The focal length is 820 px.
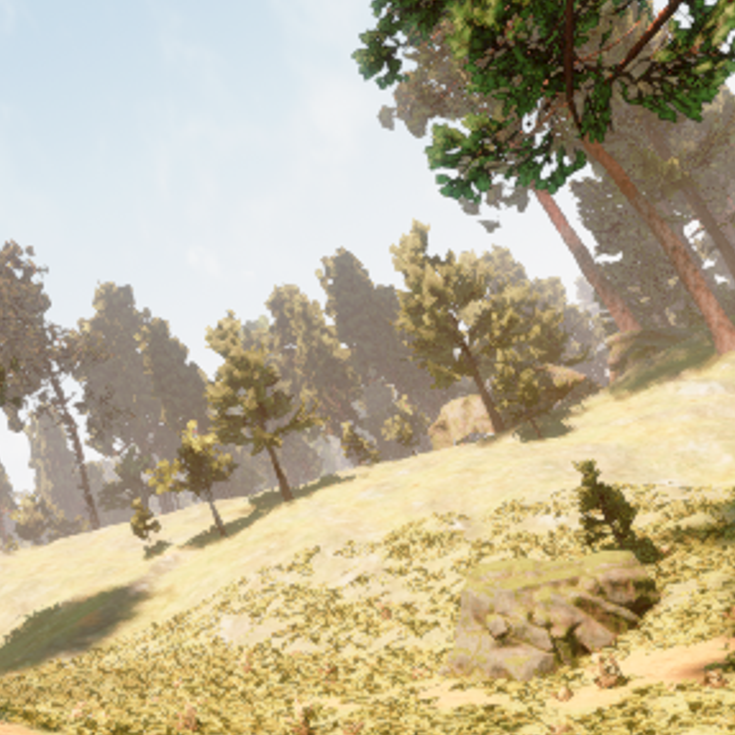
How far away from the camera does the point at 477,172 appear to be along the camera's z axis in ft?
40.5

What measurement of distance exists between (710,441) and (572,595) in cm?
2255

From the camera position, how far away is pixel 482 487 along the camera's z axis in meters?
41.8

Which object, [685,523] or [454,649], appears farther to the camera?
[685,523]

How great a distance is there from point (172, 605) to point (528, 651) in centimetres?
2131

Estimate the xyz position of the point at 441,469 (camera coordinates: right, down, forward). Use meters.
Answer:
(3.76, 5.76, 47.54)

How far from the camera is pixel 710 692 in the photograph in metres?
17.6

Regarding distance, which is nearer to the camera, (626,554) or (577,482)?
(626,554)

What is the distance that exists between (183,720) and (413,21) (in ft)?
57.5

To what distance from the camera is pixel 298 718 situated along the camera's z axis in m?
19.8

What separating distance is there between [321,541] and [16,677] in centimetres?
1474

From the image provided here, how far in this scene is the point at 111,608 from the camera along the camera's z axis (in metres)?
39.8

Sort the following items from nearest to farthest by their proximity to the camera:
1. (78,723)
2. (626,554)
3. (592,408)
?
(78,723) → (626,554) → (592,408)

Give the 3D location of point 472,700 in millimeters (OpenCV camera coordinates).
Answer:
(2247, 7733, 19859)

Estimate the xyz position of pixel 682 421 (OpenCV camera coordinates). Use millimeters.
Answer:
(16230, 2821, 46816)

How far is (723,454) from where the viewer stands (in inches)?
1625

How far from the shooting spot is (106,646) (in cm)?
3541

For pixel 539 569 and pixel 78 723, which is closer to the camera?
pixel 78 723

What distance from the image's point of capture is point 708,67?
1175 centimetres

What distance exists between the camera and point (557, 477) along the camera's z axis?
40.9 m

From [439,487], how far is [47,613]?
22.3 metres

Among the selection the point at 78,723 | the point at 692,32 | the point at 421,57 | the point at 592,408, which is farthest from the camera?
the point at 421,57

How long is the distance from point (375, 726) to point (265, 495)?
4433 centimetres
